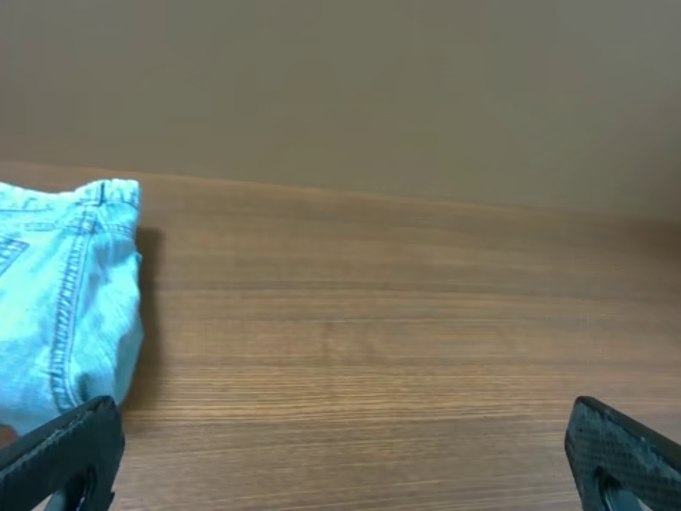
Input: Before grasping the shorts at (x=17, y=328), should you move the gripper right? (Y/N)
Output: N.
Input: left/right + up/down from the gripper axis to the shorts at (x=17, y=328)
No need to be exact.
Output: 190 millimeters left, 81 millimeters down.
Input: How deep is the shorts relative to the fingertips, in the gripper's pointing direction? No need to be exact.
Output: 146 millimeters.
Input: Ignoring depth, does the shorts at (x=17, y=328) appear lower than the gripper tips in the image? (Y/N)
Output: N.
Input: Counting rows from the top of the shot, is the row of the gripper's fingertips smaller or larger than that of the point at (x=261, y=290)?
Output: Larger.
